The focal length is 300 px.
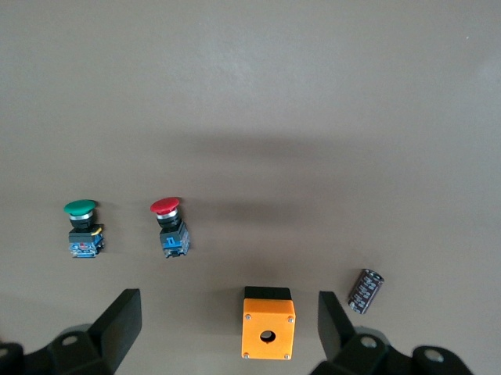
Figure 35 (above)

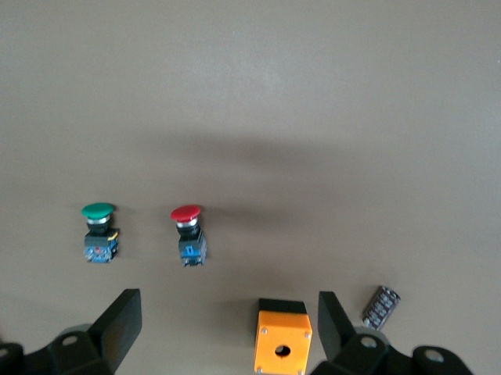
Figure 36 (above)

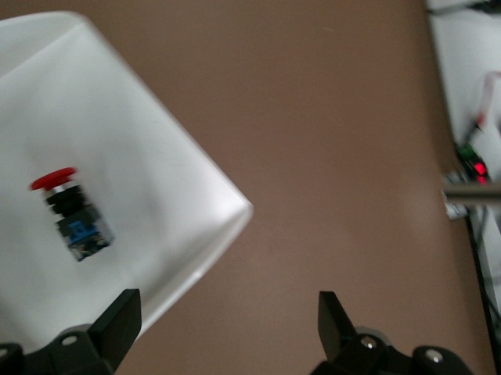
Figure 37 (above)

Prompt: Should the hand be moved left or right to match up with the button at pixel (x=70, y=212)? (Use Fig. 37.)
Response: That's left.

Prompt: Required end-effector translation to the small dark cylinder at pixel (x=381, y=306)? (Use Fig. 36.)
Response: 20.4 centimetres right, 14.6 centimetres down and 26.3 centimetres forward, relative to the hand.

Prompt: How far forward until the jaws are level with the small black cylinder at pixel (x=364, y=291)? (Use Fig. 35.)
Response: Around 27.2 centimetres to go.

